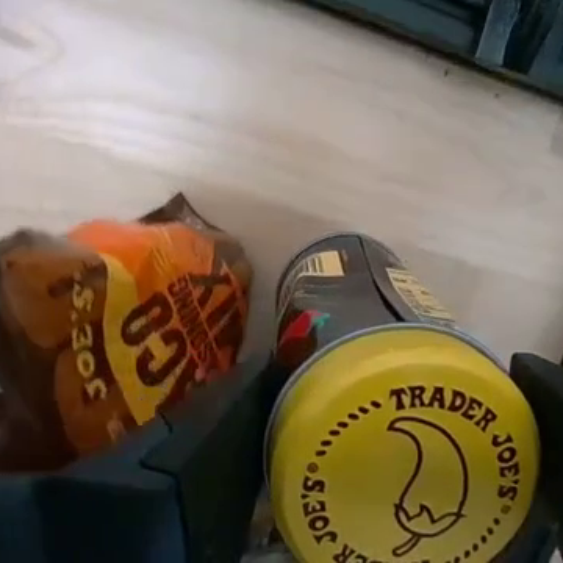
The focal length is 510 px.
Which has less clearance from the photo's top edge, the packet at [72, 327] or the yellow lid at [402, 432]?
[A] the packet
[B] the yellow lid
[A]
If this photo were mirrored top-to-bottom, would the packet at [72, 327] appear on the left or right of the yellow lid at [402, 432]?
[A] right
[B] left
[B]
If one sentence says the yellow lid at [402, 432] is not left of centre and another says the yellow lid at [402, 432] is not right of centre, which sentence is wrong, the first or the second?
[A] the second
[B] the first
[A]
After applying np.flipud to the image, which would appear higher, the yellow lid at [402, 432] or the packet at [72, 327]?
[A] the yellow lid
[B] the packet
[A]
Where would you grab the packet at [72, 327], its left or right side, to pull it in toward the middle of the image?
[A] left
[B] right
[B]
